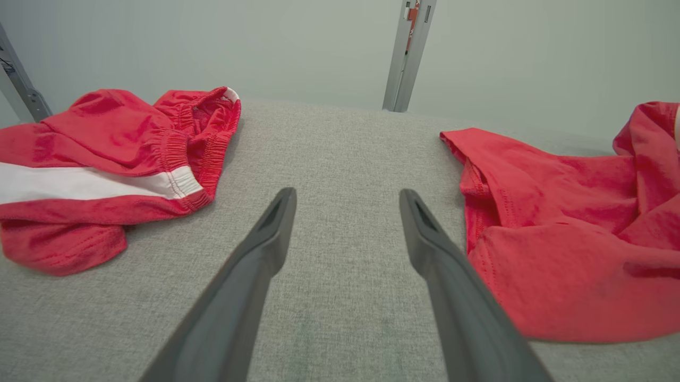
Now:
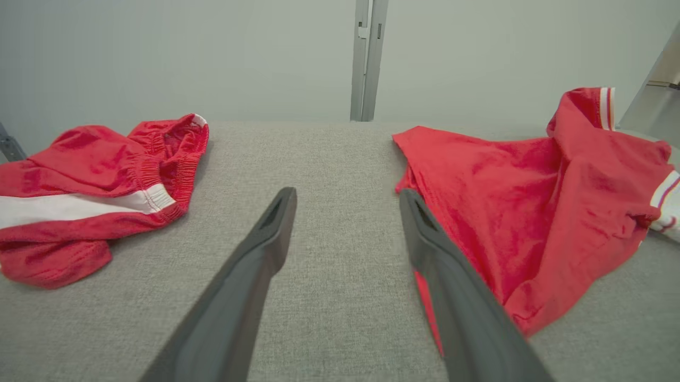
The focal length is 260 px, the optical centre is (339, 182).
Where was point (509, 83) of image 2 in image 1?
[561, 85]
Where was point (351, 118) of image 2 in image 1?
[384, 107]
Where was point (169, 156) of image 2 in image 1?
[197, 132]
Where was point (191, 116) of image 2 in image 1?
[223, 90]
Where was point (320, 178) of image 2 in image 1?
[362, 175]
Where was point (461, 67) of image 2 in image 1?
[511, 63]
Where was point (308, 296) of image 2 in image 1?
[351, 323]
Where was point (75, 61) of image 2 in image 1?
[104, 19]
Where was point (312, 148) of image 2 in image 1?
[351, 138]
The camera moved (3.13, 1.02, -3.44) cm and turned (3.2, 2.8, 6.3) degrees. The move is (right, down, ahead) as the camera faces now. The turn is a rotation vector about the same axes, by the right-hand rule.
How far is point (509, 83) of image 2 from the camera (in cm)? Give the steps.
Same point in image 1: (561, 85)
Lens distortion: too large to triangulate
Depth ≈ 76.7 cm
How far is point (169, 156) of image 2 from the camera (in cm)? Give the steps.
Same point in image 1: (197, 132)
Lens distortion: small
Corrected for the turn = (197, 132) rotated by (-3.2, -2.8, -6.3) degrees = (177, 163)
Parallax in x = 177 - 169 = 8 px, too small to triangulate
Depth ≈ 29.1 cm
